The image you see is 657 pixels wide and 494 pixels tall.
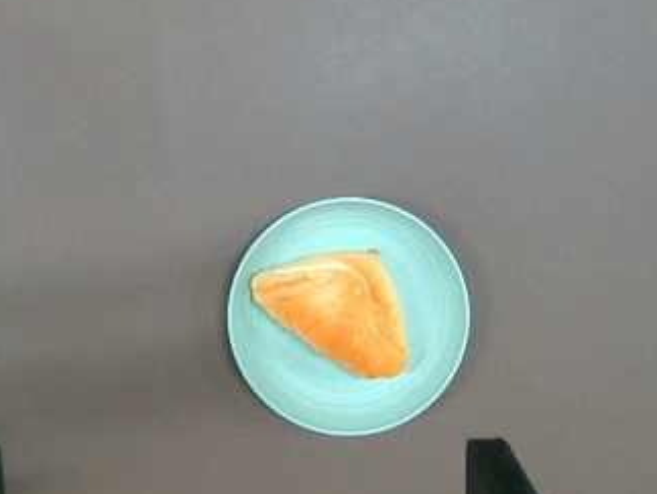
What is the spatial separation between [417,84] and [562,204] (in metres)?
0.162

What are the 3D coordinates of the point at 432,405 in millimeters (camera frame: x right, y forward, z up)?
(89, 701, -136)

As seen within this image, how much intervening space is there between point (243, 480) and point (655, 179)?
44.3 centimetres

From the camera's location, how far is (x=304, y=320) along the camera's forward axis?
2.130 feet

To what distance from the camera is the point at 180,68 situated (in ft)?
2.135

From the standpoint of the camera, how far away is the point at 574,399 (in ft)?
2.324

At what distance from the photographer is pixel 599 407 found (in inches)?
27.98

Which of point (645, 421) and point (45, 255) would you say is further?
point (645, 421)

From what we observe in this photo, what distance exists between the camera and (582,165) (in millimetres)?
680

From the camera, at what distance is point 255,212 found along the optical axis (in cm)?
67.0

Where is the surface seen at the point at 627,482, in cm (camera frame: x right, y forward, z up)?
(26.1, 72.1, -20.5)

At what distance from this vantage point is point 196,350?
2.242 feet

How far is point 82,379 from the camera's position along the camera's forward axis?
2.236 feet

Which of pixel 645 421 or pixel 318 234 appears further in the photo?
pixel 645 421

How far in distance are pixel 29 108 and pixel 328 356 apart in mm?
331

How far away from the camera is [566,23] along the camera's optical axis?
2.173ft

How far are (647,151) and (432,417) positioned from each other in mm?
296

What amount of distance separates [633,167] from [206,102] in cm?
37.1

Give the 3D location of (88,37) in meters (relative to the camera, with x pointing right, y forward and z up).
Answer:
(-0.204, 0.643, 0.178)

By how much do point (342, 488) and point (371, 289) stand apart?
184mm

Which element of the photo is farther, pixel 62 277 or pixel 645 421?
pixel 645 421
